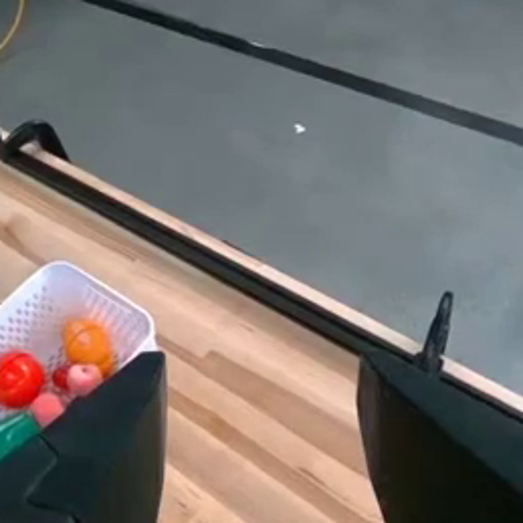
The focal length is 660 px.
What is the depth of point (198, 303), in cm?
69.2
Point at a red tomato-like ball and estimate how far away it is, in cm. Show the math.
Position in the image: (15, 378)
Endpoints: (15, 352), (15, 406)
Size in the image = 406 − 352 = 54 px
Actual size ≈ 5.1 cm
Distance from the camera = focal length × actual size ÷ size in the image = 660 × 5.1 ÷ 54 = 62.3 cm
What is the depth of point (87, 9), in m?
2.83
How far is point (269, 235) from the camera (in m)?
1.90
